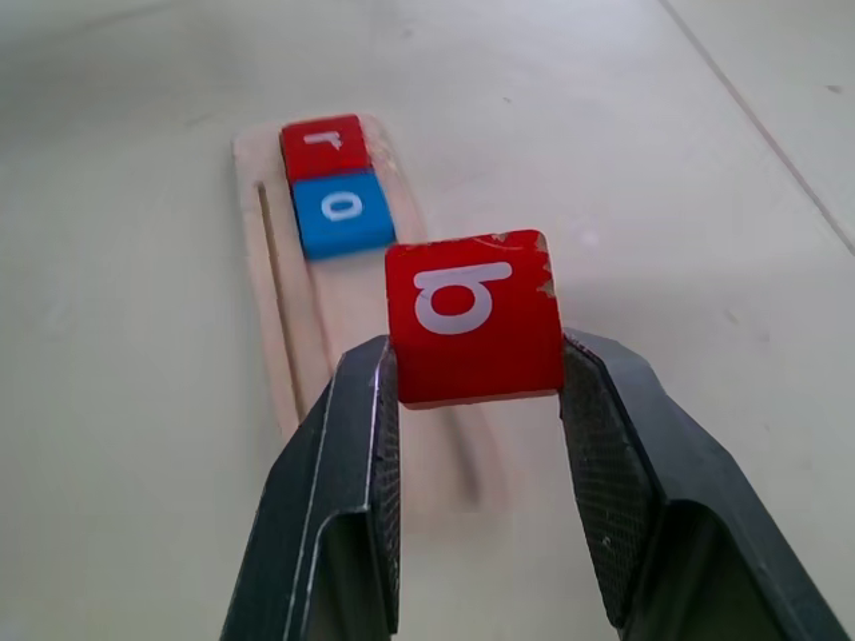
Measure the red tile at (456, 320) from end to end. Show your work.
True size ≈ 3.0 cm
Endpoints: (391, 328), (557, 309)
Apparent size = sqrt((557 - 391)^2 + (328 - 309)^2) = 167 px
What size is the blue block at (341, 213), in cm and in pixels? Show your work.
True size ≈ 3.2 cm
Endpoints: (297, 222), (387, 205)
Apparent size = sqrt((387 - 297)^2 + (222 - 205)^2) = 92 px
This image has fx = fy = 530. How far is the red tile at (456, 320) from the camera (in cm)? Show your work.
Depth = focal length * true size / apparent size = 530 * 3.0 / 167 = 9.5 cm
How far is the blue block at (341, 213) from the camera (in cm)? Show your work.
Depth = focal length * true size / apparent size = 530 * 3.2 / 92 = 18.4 cm
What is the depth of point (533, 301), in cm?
9.5
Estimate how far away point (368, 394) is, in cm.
7.6
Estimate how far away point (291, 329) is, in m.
0.171
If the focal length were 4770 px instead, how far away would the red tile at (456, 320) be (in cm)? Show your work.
Depth = focal length * true size / apparent size = 4770 * 3.0 / 167 = 85.7 cm
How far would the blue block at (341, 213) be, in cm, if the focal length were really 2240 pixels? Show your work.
Depth = focal length * true size / apparent size = 2240 * 3.2 / 92 = 77.9 cm
